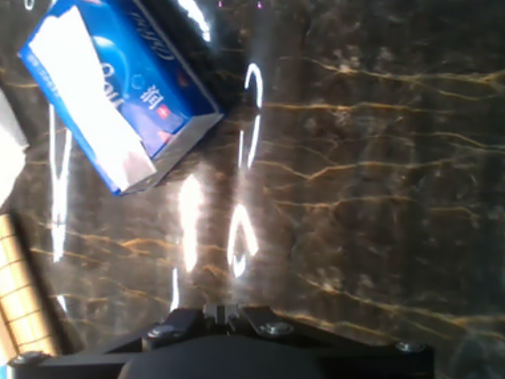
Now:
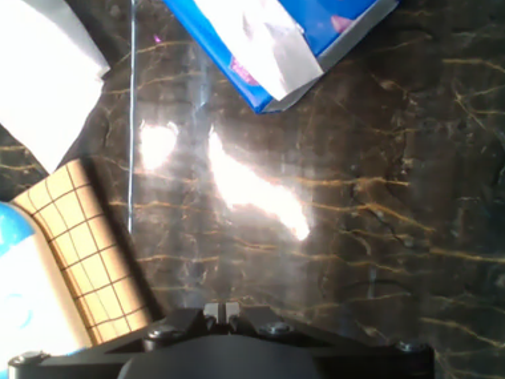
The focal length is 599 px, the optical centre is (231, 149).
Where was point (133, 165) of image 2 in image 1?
[47, 221]
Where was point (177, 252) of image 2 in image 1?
[78, 292]
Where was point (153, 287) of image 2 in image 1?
[61, 319]
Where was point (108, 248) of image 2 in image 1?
[26, 286]
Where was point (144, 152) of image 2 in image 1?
[54, 211]
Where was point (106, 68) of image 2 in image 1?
[26, 144]
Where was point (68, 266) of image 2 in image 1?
[1, 297]
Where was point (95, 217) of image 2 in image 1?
[17, 261]
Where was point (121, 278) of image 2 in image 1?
[36, 310]
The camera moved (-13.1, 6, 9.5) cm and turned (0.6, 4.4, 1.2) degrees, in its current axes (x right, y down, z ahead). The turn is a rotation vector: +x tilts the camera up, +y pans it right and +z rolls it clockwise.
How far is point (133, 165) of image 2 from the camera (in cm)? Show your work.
Match in image 1: (47, 221)
Lens distortion: small
Corrected for the turn = (47, 221) rotated by (-0.6, -4.4, -1.2) degrees = (-3, 234)
Parallax in x = -3 - 133 = -136 px
Pixels from centre = -3 - 231 = -234 px
Depth = (focal length × move right - pixels from centre × move ahead) / parallax = (599 × (-13.1) - (-234) × 9.5) / (-136) = (-7846.9 - (-2223)) / (-136) = -5623.9 / (-136) = 41.4 cm
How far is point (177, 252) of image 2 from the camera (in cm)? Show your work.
Match in image 1: (78, 292)
Lens distortion: small
Corrected for the turn = (78, 292) rotated by (-0.6, -4.4, -1.2) degrees = (31, 306)
Parallax in x = 31 - 177 = -146 px
Pixels from centre = 31 - 231 = -200 px
Depth = (focal length × move right - pixels from centre × move ahead) / parallax = (599 × (-13.1) - (-200) × 9.5) / (-146) = (-7846.9 - (-1900)) / (-146) = -5946.9 / (-146) = 40.7 cm
